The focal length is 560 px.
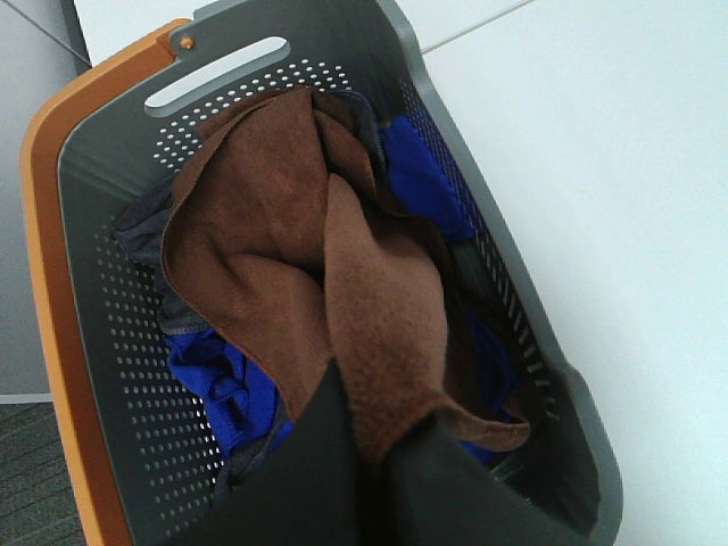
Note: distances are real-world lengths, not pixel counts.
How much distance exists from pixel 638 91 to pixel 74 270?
0.464 metres

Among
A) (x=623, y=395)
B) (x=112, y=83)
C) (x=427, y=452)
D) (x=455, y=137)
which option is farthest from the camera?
(x=623, y=395)

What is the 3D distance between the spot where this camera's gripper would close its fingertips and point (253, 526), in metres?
0.060

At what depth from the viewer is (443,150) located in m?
0.364

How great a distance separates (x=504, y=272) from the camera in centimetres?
32.4

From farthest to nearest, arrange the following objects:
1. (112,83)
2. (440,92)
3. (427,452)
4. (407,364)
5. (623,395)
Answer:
(440,92) > (623,395) > (112,83) > (407,364) > (427,452)

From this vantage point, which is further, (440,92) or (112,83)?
(440,92)

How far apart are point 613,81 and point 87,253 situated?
44.5 centimetres

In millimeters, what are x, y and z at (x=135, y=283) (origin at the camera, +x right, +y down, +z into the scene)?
(-173, 27, 432)

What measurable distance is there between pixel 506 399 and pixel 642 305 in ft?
0.467

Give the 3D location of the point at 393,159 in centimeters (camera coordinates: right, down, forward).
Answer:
(2.6, -7.3, 46.2)

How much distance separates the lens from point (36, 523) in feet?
3.945

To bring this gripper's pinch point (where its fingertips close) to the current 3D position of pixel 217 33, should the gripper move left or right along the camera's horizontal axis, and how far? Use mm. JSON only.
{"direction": "left", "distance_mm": 95}

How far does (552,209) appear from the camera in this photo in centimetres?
47.6

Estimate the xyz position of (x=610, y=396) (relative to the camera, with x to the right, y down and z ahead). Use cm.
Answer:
(19.0, 11.4, 43.3)

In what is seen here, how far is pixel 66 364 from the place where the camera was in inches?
13.28

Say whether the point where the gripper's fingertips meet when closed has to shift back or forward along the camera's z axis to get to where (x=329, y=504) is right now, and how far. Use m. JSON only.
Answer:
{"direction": "back", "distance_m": 0.054}

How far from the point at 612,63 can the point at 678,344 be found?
244 millimetres

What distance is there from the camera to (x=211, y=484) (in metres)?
0.412

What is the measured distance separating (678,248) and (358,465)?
1.452 ft

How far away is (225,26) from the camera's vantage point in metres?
0.369

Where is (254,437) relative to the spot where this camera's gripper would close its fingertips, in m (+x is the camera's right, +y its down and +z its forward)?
(-0.081, 0.112, 0.308)

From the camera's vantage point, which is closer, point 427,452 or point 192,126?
point 427,452

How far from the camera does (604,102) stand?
0.487 meters

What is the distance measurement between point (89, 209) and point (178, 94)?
108mm

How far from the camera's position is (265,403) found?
43.4 cm

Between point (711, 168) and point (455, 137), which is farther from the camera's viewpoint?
point (711, 168)
